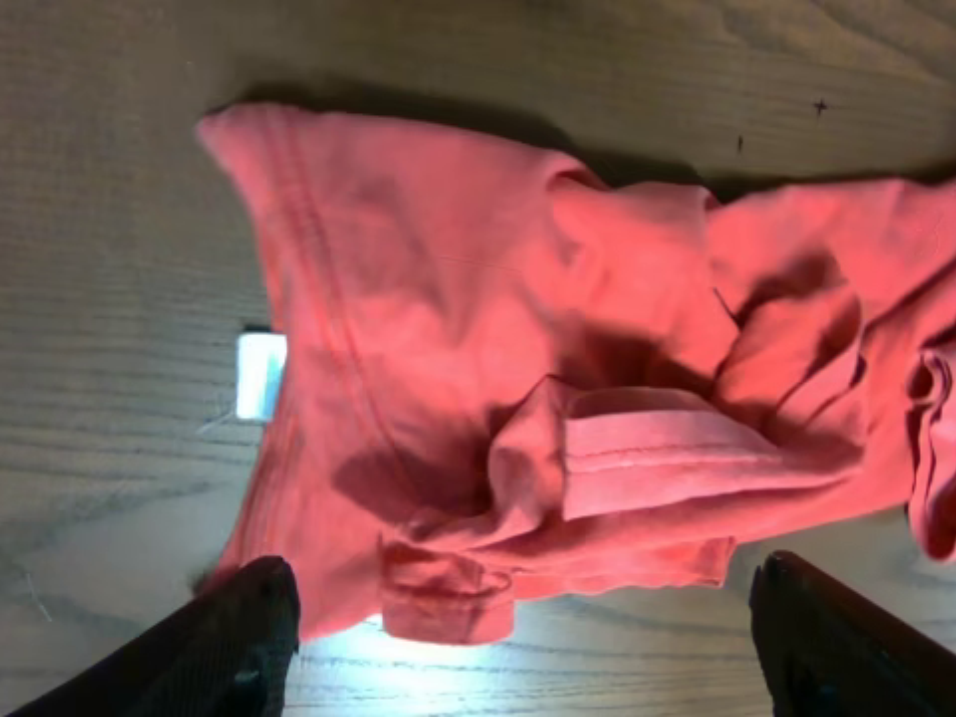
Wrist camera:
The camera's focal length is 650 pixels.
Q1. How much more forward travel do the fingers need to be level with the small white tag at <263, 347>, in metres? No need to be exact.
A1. 0.14 metres

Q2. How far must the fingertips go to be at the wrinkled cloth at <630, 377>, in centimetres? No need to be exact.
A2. 17 centimetres

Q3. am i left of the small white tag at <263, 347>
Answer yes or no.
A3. No

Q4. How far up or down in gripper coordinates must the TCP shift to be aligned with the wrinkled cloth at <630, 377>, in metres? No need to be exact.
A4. Down: 0.05 metres

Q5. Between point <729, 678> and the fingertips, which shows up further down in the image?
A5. Point <729, 678>

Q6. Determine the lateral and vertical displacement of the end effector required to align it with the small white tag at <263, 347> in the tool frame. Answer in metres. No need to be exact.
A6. Left: 0.09 metres, down: 0.03 metres

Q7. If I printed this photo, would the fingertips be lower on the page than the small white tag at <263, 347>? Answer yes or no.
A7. Yes

